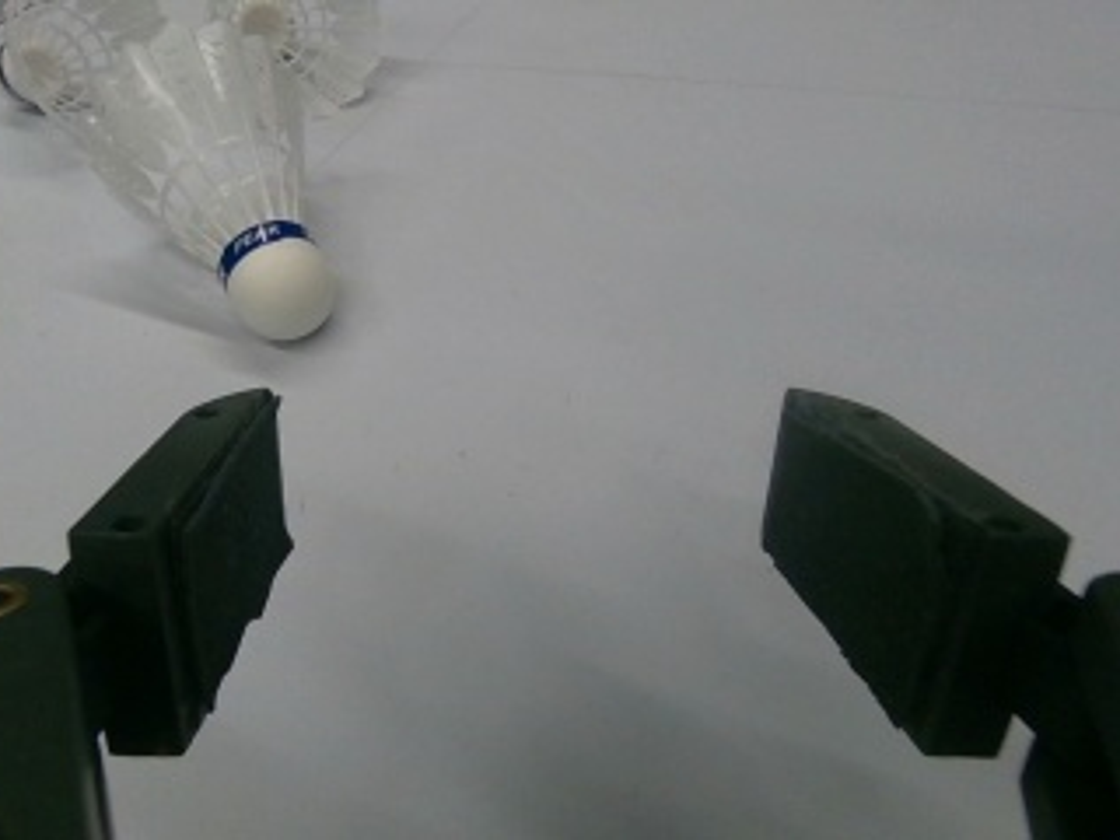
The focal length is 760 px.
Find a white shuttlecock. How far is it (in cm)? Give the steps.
Location: (194, 141)
Edges: (123, 48), (311, 241)
Size in the image = √((311 − 123)² + (241 − 48)²) = 269 px
Real size ≈ 6.9 cm
Depth = focal length × real size / size in the image = 760 × 6.9 / 269 = 19.5 cm
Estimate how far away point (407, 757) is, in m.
0.122
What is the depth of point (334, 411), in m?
0.176
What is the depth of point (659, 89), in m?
0.258
